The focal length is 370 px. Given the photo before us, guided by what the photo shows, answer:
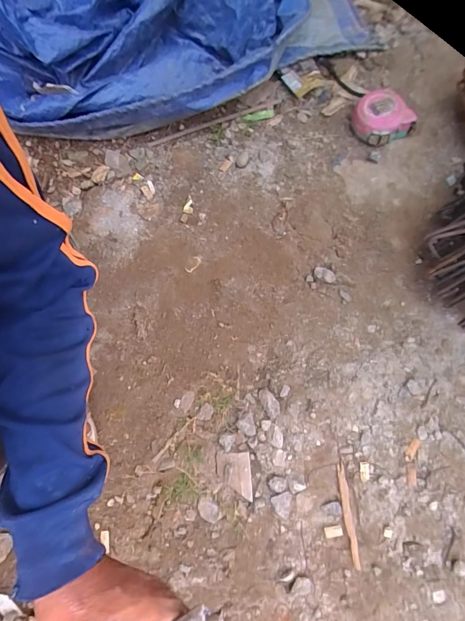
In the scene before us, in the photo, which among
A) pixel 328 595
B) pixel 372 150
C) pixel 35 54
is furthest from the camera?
pixel 372 150

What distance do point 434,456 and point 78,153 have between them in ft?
2.196

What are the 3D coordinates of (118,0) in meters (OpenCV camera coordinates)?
(-0.178, -0.481, 0.578)

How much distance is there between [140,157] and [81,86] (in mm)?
131

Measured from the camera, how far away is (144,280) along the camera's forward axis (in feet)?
1.736

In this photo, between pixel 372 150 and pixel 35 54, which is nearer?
pixel 35 54

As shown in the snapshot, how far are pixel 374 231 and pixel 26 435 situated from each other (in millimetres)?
514

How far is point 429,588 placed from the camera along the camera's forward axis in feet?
1.388

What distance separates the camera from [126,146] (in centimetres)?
59.3

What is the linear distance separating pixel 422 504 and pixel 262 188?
480 mm

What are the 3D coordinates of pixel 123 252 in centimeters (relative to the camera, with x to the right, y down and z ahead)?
(-15.6, -8.3, 53.2)

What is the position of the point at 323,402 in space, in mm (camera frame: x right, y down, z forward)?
(119, 120, 485)

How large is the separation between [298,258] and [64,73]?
1.444ft

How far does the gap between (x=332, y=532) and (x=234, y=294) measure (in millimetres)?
324

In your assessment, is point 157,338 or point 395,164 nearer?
point 157,338

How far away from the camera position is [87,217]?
0.542 m

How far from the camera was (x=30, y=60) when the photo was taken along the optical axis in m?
0.534

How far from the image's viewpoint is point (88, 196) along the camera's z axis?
1.836 ft

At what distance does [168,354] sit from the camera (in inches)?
20.33

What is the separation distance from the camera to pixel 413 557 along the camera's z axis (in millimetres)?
435

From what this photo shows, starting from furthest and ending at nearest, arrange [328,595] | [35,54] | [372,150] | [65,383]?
[372,150]
[35,54]
[328,595]
[65,383]

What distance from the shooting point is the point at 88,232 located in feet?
1.779

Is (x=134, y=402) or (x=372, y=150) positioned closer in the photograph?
(x=134, y=402)
